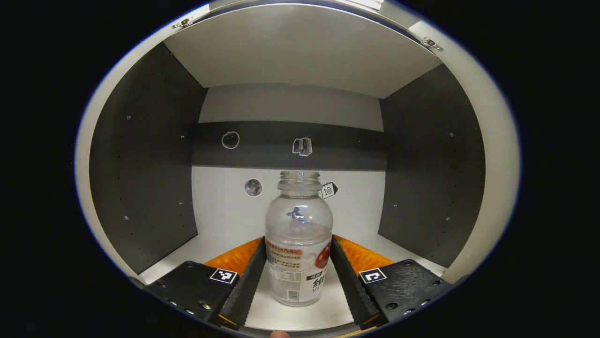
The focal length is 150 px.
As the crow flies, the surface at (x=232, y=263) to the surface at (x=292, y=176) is 9.5 centimetres.
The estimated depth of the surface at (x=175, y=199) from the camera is 21.7 centimetres.
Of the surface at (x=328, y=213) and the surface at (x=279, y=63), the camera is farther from the surface at (x=279, y=63).
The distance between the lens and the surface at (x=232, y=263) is 8.6 centimetres.
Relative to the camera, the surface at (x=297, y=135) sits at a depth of 31.1 centimetres.
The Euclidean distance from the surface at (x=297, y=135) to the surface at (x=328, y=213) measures 23.0 centimetres.
